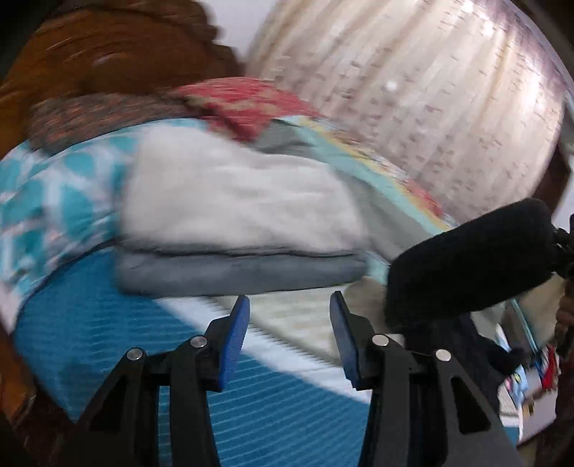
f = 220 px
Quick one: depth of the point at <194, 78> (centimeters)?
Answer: 62.3 cm
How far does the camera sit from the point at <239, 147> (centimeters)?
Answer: 40.7 cm
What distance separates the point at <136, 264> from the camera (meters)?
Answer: 0.236 m
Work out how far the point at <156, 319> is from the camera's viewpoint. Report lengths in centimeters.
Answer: 24.3 cm
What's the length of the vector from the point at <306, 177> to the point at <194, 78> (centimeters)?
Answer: 66.4 cm
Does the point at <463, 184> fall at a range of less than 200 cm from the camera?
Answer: yes
